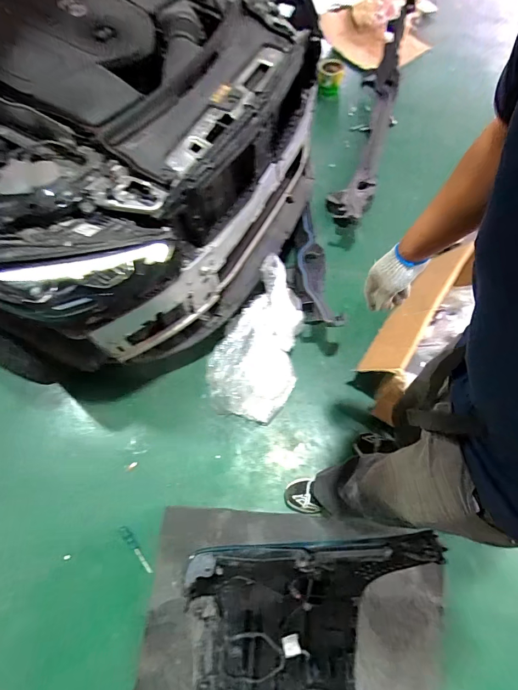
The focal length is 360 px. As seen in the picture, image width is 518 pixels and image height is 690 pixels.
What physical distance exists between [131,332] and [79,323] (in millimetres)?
180

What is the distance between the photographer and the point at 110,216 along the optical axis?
0.94m

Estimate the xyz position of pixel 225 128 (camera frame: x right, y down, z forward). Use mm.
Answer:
(-95, -611, 1004)

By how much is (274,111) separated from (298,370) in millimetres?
897

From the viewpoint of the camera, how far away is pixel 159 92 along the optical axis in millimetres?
921

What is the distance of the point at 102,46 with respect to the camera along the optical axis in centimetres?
109.1

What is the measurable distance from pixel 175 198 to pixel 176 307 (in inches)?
14.20

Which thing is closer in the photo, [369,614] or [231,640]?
[231,640]

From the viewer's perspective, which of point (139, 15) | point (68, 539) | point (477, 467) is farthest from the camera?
point (68, 539)

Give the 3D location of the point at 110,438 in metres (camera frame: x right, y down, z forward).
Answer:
(-0.587, 0.370, 1.406)

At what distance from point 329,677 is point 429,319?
3.735 ft

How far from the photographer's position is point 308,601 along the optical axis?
928mm

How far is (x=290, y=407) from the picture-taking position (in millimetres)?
1396

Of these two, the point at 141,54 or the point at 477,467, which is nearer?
the point at 477,467

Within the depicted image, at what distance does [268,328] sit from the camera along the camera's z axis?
1.37 meters

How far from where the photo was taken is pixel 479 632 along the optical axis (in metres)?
1.10

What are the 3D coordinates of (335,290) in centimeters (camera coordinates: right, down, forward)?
(33.5, -23.7, 155.9)

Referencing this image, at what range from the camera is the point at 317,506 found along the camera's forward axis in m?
1.18

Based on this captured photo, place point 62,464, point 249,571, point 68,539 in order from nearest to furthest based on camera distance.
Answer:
point 249,571
point 68,539
point 62,464

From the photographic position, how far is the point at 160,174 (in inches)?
37.29

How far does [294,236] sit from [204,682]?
1633mm

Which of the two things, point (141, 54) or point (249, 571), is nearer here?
point (249, 571)

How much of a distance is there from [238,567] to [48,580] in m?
0.77
